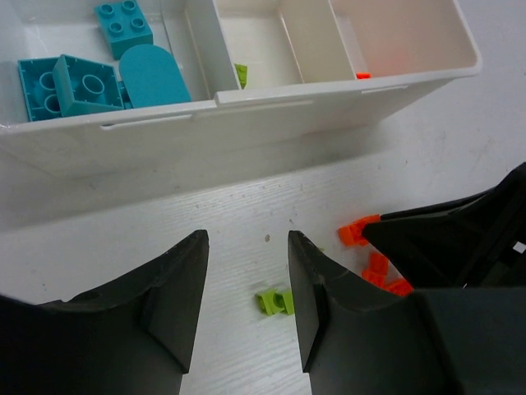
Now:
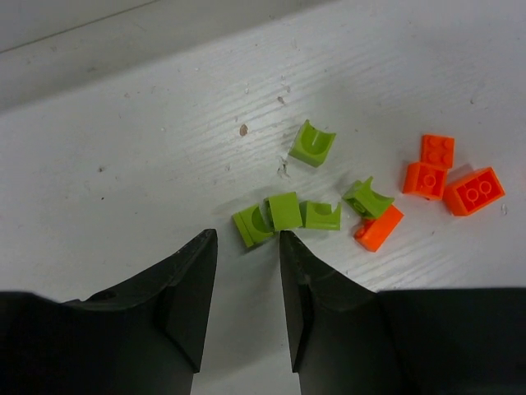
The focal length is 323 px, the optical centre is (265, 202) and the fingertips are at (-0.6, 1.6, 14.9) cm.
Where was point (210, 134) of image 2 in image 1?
[246, 237]
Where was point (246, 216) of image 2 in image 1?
[268, 295]
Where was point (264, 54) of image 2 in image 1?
[283, 192]
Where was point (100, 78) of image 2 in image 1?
[182, 193]
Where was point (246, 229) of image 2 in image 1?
[269, 304]
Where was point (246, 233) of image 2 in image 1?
[268, 307]
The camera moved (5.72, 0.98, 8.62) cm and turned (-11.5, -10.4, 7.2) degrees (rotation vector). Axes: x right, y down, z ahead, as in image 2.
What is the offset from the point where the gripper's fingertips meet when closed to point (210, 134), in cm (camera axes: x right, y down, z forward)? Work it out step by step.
Match in image 1: (246, 237)
Lens distortion: small
Corrected for the turn = (246, 237) rotated by (11.5, 10.4, -7.2) degrees = (305, 170)
Parallax in x = 305 - 210 = 95 px
Pixels from centre = 305 - 265 = 40 px
Depth = (focal length * move right - pixels from centre * move ahead) / parallax = (323 * 5.72 - 40 * 8.62) / 95 = (1847.56 - 344.8) / 95 = 1502.76 / 95 = 15.8 cm
Right of the camera = (x - centre x) * depth / focal length = (210 - 265) * 15.8 / 323 = -2.7 cm
Down from the camera = (y - centre y) * depth / focal length = (134 - 202) * 15.8 / 323 = -3.3 cm
From the fingertips = (right, down, depth) - fingertips = (-2.7, -3.3, 15.8) - (-0.6, 1.6, 14.9) = (-2.1, -4.9, 0.9) cm
Between the fingers? no
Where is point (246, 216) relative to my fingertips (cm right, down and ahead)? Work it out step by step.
Match in image 1: (268, 295)
Lens distortion: small
Corrected for the turn = (268, 295) rotated by (11.5, 10.4, -7.2) degrees = (334, 224)
Parallax in x = 334 - 246 = 88 px
Pixels from centre = 334 - 265 = 69 px
Depth = (focal length * move right - pixels from centre * move ahead) / parallax = (323 * 5.72 - 69 * 8.62) / 88 = (1847.56 - 594.78) / 88 = 1252.78 / 88 = 14.2 cm
Right of the camera = (x - centre x) * depth / focal length = (246 - 265) * 14.2 / 323 = -0.8 cm
Down from the camera = (y - centre y) * depth / focal length = (216 - 202) * 14.2 / 323 = 0.6 cm
From the fingertips = (right, down, depth) - fingertips = (-0.8, 0.6, 14.2) - (-0.6, 1.6, 14.9) = (-0.2, -1.0, -0.7) cm
Between the fingers? maybe
